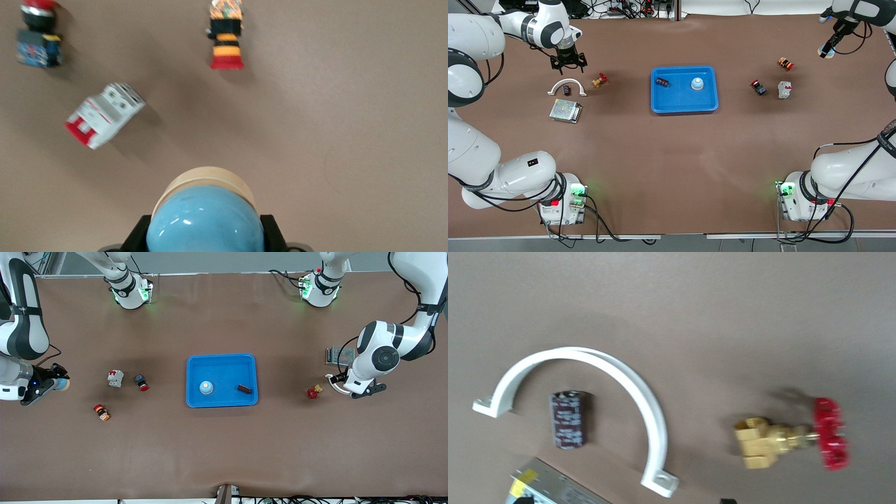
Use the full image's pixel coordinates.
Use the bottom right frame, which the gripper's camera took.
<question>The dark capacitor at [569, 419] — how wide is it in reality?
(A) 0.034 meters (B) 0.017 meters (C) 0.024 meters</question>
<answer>A</answer>
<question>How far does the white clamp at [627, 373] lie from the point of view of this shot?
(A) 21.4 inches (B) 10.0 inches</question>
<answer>B</answer>
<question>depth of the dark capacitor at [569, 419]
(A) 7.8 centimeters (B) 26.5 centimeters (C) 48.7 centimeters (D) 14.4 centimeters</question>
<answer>B</answer>
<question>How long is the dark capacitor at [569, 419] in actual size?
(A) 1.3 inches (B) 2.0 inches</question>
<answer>B</answer>
